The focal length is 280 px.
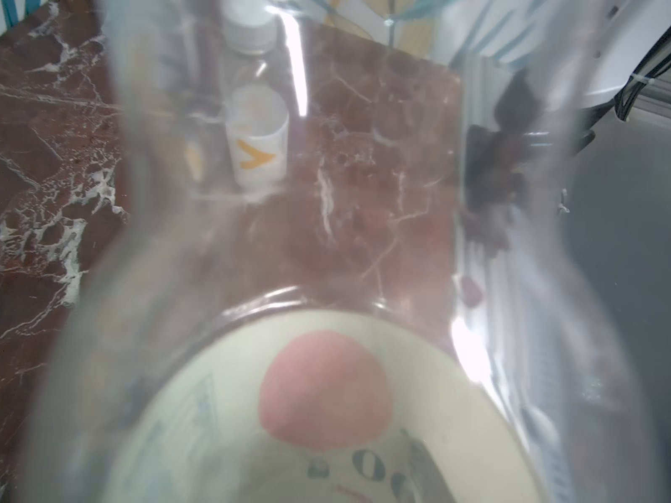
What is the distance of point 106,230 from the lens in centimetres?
30.3

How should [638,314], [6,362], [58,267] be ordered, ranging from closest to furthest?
[6,362], [58,267], [638,314]

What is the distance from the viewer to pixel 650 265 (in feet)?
1.397

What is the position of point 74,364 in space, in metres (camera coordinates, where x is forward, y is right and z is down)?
(0.247, -0.242, 0.098)

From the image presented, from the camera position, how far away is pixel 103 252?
0.960 ft

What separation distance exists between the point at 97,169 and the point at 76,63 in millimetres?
195

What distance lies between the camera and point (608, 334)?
1.213ft

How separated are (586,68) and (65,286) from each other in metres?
0.539

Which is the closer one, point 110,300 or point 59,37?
point 110,300

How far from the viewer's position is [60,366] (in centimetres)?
24.5

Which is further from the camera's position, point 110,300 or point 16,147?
point 16,147

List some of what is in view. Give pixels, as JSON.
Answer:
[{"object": "white cap", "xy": [250, 30]}]

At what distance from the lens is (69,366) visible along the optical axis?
0.246 m

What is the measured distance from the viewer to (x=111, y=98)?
1.235ft

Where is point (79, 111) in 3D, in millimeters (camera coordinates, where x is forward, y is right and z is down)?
(357, -344, -176)

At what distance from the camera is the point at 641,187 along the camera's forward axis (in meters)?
0.490

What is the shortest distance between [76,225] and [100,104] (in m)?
0.181

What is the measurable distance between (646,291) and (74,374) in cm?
68.0
